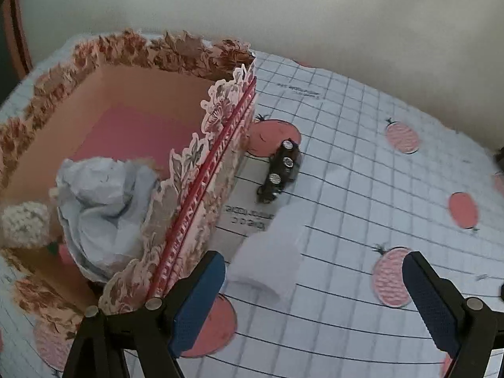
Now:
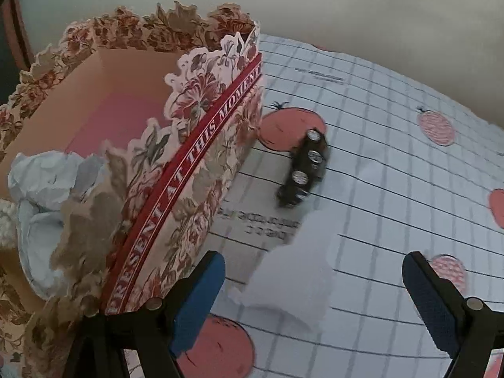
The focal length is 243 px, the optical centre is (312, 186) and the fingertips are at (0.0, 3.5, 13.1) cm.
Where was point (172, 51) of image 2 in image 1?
[177, 71]
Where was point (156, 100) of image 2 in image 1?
[161, 114]
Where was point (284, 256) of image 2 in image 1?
[261, 242]
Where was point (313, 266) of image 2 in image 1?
[285, 251]
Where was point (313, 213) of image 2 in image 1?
[285, 207]
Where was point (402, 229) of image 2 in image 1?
[363, 224]
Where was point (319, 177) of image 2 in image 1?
[291, 179]
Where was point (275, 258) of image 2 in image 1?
[254, 243]
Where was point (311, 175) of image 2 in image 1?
[284, 177]
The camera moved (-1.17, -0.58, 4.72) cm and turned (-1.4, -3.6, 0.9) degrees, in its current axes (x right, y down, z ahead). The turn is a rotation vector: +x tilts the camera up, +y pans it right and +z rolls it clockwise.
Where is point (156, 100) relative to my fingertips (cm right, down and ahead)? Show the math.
In image 1: (161, 114)
Lens distortion: too large to triangulate
Depth by eye ≈ 22.8 cm
Right of the camera ≈ -18.2 cm
Down from the camera ≈ -10.0 cm
Offset = (right, down, depth) − fingertips = (-18.2, -10.0, 22.8) − (0.0, 3.5, 13.1) = (-18.2, -13.5, 9.7) cm
Between the fingers? no
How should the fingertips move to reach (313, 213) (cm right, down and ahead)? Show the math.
In image 1: (285, 207)
Lens distortion: small
With the camera's turn undone = (285, 207) rotated by (1.4, 3.6, -0.9) degrees = (301, 201)
Parallax in x = 301 − 313 = -12 px
Pixels from centre = 301 − 312 = -11 px
Depth = (focal length × move right − pixels from centre × move ahead) ÷ parallax = (243 × (-1.17) − (-11) × 4.72) ÷ (-12) = (-284.31 − (-51.92)) ÷ (-12) = -232.39 ÷ (-12) = 19.4 cm
Right of the camera = (x − centre x) × depth ÷ focal length = (313 − 312) × 19.4 ÷ 243 = 0.1 cm
Down from the camera = (y − centre y) × depth ÷ focal length = (213 − 186) × 19.4 ÷ 243 = 2.2 cm
Offset = (right, down, depth) − fingertips = (0.1, 2.2, 19.4) − (0.0, 3.5, 13.1) = (0.1, -1.3, 6.3) cm
Between the fingers? no
